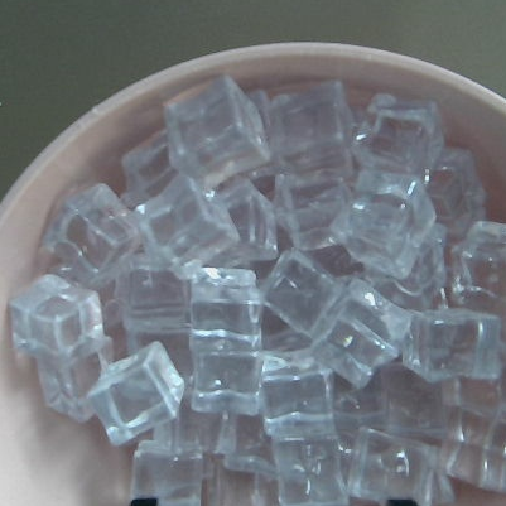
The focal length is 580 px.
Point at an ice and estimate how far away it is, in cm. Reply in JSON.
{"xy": [215, 130], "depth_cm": 17.0}
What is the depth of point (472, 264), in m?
0.190
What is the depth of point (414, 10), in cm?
25.0
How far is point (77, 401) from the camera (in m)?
0.200
